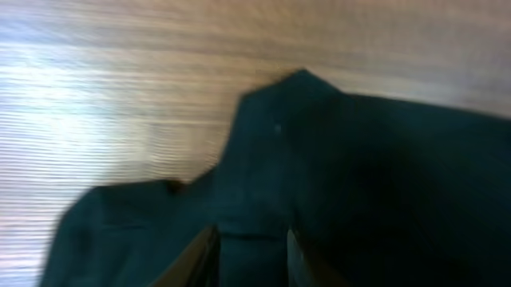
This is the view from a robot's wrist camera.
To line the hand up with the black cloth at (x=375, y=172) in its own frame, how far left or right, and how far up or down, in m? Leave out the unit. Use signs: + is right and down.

(0.086, 0.028)

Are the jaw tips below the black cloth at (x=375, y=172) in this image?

yes

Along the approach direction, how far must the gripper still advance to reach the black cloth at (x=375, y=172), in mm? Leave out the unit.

87

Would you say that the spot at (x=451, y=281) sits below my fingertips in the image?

yes

